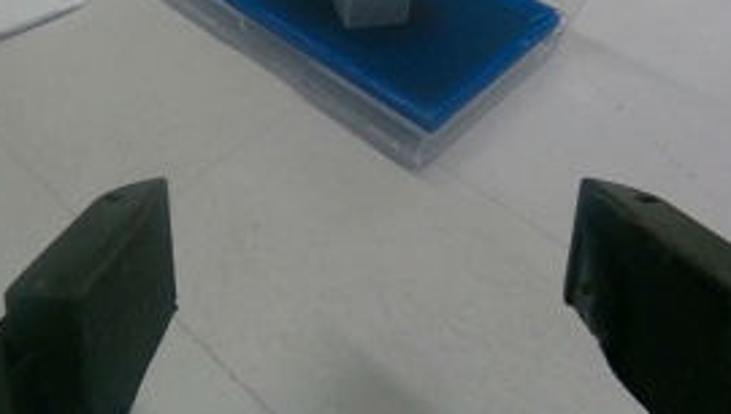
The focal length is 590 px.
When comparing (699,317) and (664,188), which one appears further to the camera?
(664,188)

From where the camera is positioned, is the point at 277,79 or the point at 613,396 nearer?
the point at 613,396

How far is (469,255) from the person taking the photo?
0.173 metres

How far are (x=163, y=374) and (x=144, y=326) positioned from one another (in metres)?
0.064

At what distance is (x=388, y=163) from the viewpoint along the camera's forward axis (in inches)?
7.49

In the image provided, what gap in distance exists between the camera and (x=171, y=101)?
0.196 meters

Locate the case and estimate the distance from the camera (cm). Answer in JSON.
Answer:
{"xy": [361, 36], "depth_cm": 20.4}

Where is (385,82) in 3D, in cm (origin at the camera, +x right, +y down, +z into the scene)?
(0.6, -4.0, 19.0)

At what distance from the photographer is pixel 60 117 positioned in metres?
0.186

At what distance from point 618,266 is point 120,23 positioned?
20.1 centimetres

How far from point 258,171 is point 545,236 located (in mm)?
89

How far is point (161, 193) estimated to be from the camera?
9.1cm

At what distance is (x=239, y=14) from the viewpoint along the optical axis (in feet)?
0.689

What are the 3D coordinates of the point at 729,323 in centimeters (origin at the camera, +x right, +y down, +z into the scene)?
(4.1, 1.3, 7.1)

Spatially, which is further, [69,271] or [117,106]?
[117,106]

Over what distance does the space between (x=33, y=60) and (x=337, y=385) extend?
158mm

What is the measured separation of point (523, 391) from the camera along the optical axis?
0.496ft

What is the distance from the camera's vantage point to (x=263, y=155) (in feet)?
0.612
